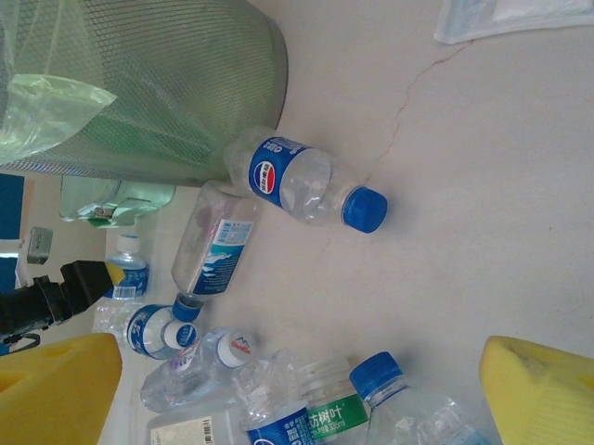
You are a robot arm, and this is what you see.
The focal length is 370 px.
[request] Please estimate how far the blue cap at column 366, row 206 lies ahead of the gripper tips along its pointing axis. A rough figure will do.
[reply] about 157 mm
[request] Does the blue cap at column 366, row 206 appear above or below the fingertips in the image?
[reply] above
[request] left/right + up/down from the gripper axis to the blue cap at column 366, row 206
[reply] right 45 mm; down 29 mm
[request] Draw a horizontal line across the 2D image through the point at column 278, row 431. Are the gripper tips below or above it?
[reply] above
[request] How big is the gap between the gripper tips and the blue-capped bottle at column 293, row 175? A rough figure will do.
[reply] about 192 mm
